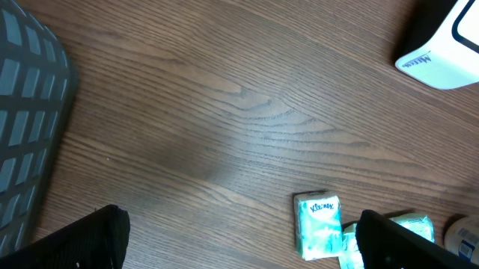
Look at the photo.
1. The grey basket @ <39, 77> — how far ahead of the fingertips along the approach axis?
114 millimetres
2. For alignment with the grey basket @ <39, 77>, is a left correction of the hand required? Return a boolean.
true
